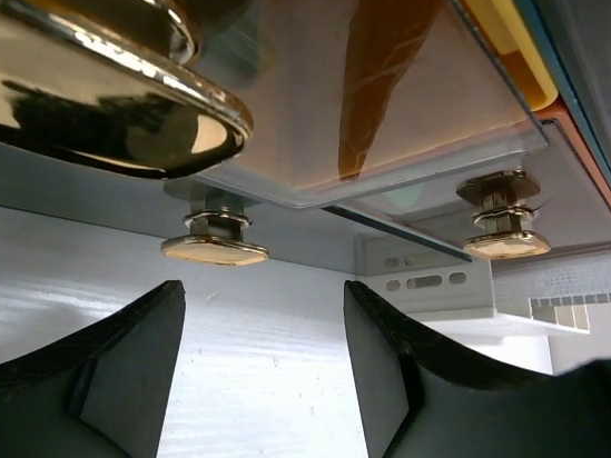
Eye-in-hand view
Query: How far ahead of the fingertips, along the approach axis, is the gold knobs @ (214, 241) in centimetres?
Result: Moving straight along its axis, the tool tip reaches the level of the gold knobs @ (214, 241) after 1.1 centimetres.
Query: need to line the fingers up with the gold knobs @ (214, 241), which way, left or right?
Result: Relative to the end effector, the gold knobs @ (214, 241) falls on the left.
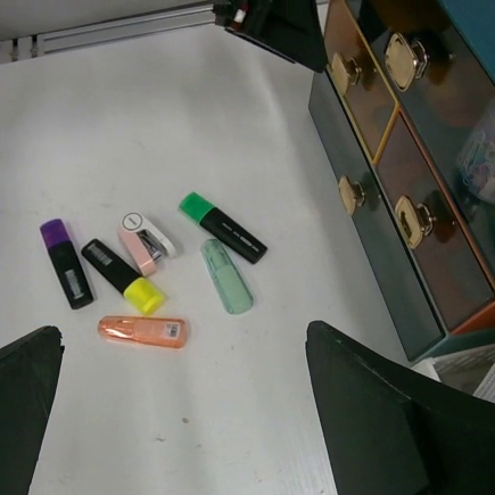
Query: How far ahead of the fingertips, along the approach axis, is the mint green highlighter @ (227, 277) in centimetres?
Result: Moving straight along its axis, the tool tip reaches the level of the mint green highlighter @ (227, 277) after 20.1 centimetres.
Query: need to line the fingers up with the green-capped black highlighter @ (222, 225), which way, left or right?
Result: Relative to the end effector, the green-capped black highlighter @ (222, 225) falls on the right.
